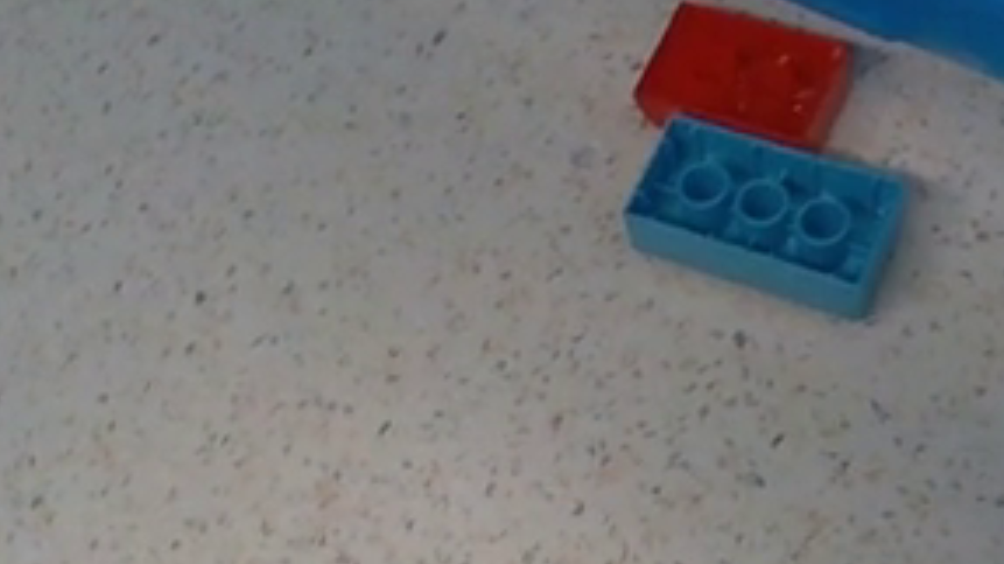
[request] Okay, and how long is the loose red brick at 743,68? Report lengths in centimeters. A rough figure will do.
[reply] 5 centimeters
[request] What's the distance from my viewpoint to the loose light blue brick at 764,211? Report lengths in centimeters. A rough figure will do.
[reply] 35 centimeters
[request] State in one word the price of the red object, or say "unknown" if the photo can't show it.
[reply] Unknown
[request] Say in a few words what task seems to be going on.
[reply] Picking up or sorting toy bricks
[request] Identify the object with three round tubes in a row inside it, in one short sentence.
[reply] It is a light blue plastic toy building brick lying upside down.
